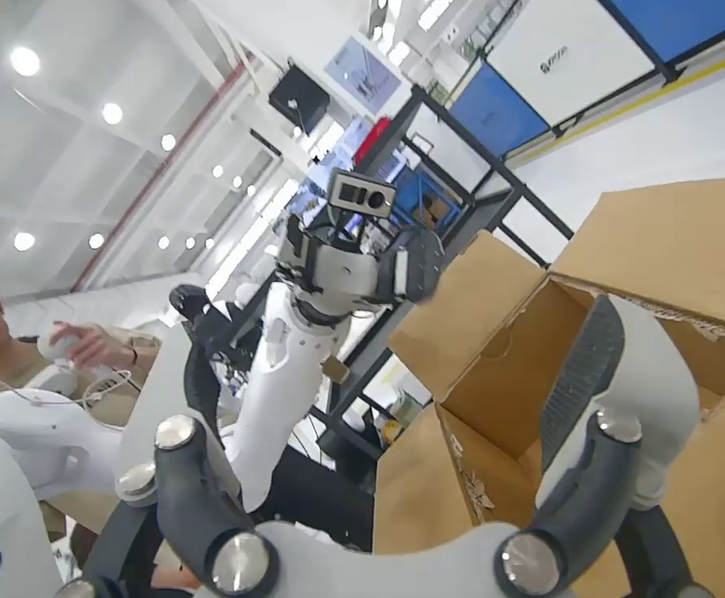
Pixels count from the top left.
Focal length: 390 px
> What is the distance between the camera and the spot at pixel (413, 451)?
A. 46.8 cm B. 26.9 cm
A.
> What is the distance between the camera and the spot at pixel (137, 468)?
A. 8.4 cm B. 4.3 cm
A.
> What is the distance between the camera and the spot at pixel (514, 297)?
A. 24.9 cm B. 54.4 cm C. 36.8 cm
B.
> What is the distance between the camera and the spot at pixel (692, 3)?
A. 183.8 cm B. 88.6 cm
A.
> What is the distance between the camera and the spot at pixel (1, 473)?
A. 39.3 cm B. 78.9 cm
A.
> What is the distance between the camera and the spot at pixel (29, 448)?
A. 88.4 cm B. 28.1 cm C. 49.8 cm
C.
